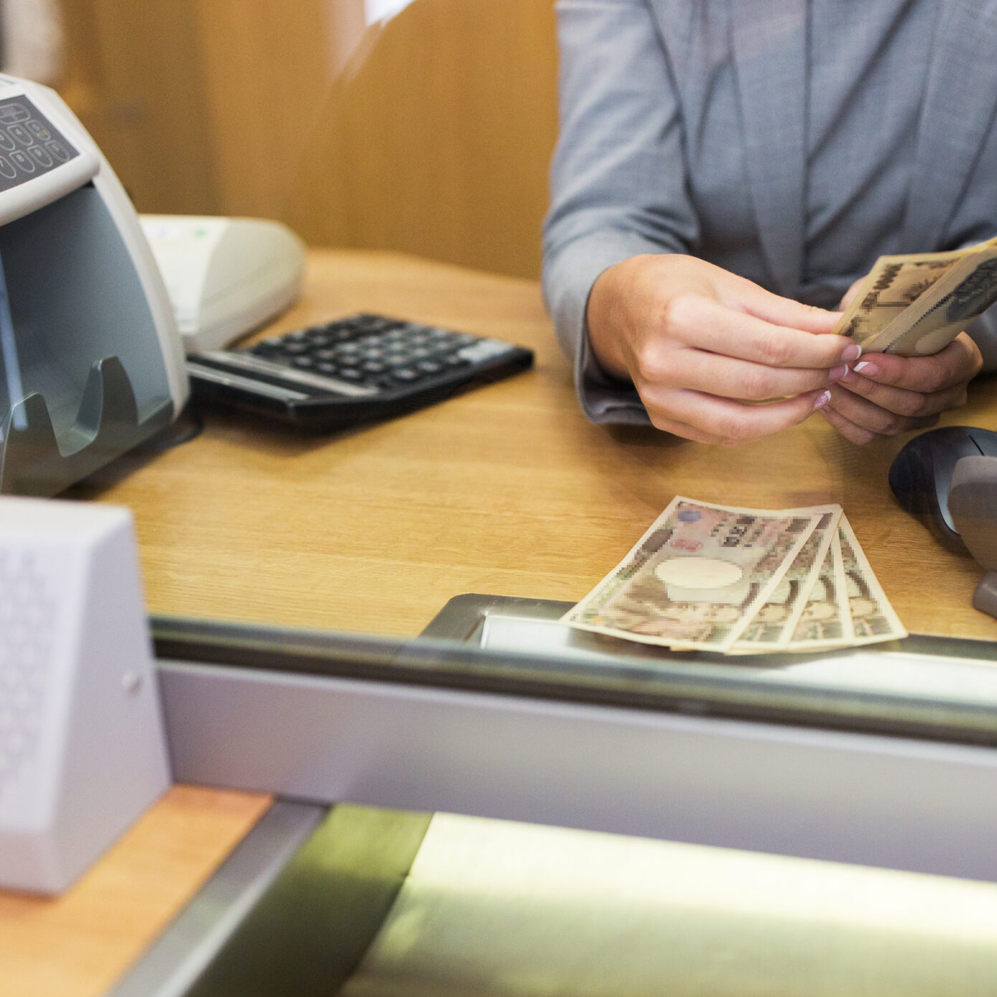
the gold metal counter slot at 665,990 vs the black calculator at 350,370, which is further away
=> The black calculator
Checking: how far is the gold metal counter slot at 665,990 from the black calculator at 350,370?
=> 41.3 cm
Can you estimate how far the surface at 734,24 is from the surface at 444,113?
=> 13.7 cm
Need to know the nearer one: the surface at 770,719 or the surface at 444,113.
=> The surface at 770,719
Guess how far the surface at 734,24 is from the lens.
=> 71.7 cm
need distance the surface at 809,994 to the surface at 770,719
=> 11.0 cm
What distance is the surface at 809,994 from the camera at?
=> 59.0 cm
